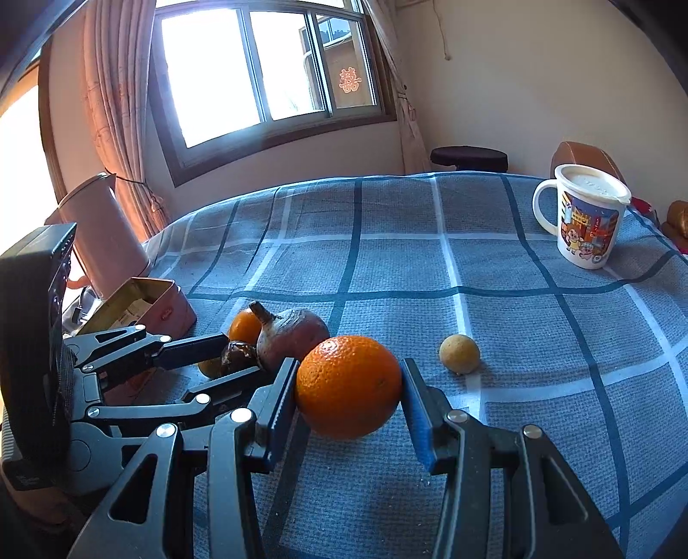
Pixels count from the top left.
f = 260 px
Q: Would the orange located at (x=347, y=389) make it through a 60 mm-wide passage?
A: Yes
Q: How far does the small yellow fruit located at (x=459, y=354) lie from the point of view of this shot? Measure in millimetres.
A: From where the picture was taken, the small yellow fruit located at (x=459, y=354) is about 149 mm away.
